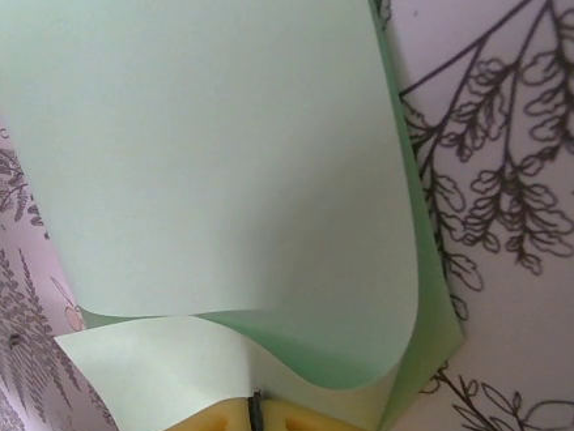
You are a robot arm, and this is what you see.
How far is the surface at (x=442, y=256) from me, looking through this camera?
roughly 5.8 centimetres
The surface at (x=17, y=293): more than 8.2 centimetres from the lens or not?
yes
Distance of the surface at (x=370, y=240) relative to the surface at (x=17, y=293)?
roughly 14.9 centimetres
Please report the distance between the lens and the surface at (x=213, y=304).
roughly 9.0 centimetres
